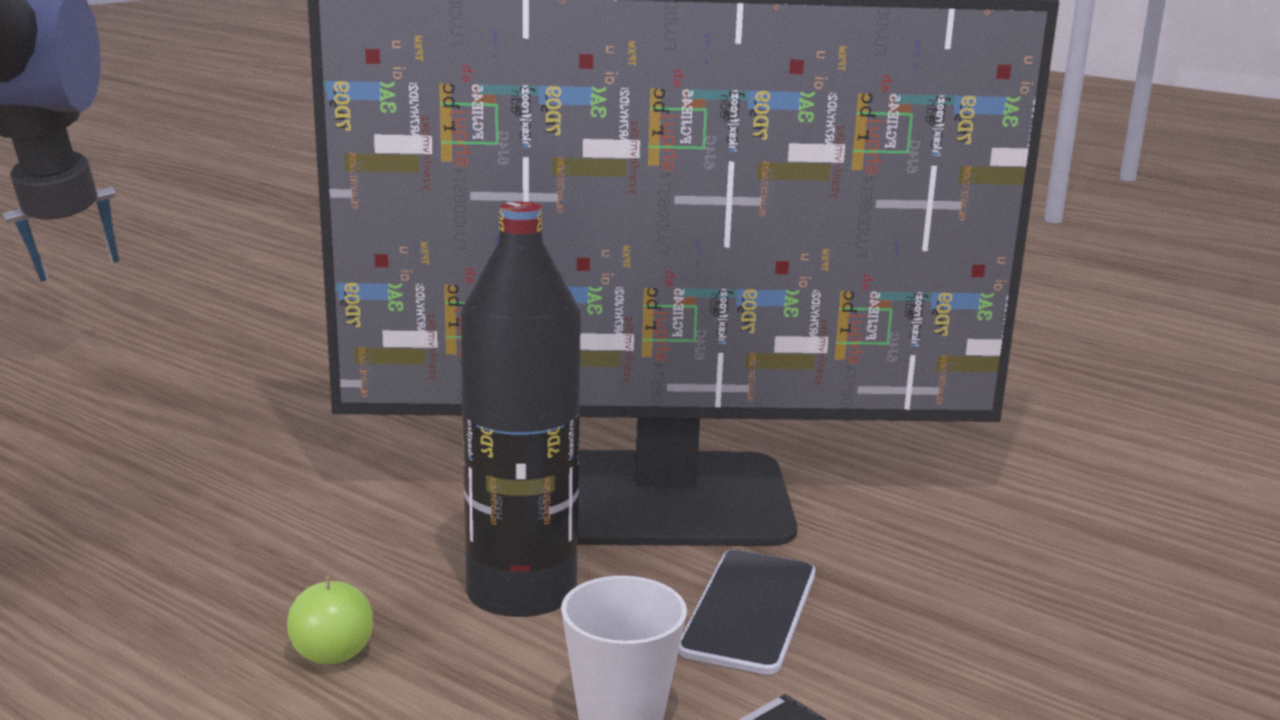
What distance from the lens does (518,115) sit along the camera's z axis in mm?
1072

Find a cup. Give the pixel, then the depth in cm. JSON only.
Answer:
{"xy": [617, 665], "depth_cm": 85.1}

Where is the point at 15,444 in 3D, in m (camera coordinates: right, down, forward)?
(-0.596, 0.081, 1.275)

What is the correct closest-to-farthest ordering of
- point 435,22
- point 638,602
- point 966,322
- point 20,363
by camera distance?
point 638,602 < point 435,22 < point 966,322 < point 20,363

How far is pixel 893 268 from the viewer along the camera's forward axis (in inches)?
44.56

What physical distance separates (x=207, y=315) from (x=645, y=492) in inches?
27.60

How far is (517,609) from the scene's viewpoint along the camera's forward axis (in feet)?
3.34

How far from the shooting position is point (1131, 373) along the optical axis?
1536 mm

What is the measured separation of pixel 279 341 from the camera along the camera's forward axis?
5.084 ft

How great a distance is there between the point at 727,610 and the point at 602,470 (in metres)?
0.25

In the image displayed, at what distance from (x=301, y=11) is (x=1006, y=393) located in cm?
339.0

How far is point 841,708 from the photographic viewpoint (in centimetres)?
92.6

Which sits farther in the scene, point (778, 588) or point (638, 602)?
point (778, 588)

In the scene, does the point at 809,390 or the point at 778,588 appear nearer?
the point at 778,588

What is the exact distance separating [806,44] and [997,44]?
15.3 cm

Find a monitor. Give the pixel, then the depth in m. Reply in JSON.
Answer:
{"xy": [686, 217], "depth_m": 1.108}

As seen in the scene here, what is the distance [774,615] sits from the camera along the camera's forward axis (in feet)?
3.34

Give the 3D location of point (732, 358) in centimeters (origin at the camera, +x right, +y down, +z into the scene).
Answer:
(8.0, -0.1, 115.6)

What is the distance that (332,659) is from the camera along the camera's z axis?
0.94 metres
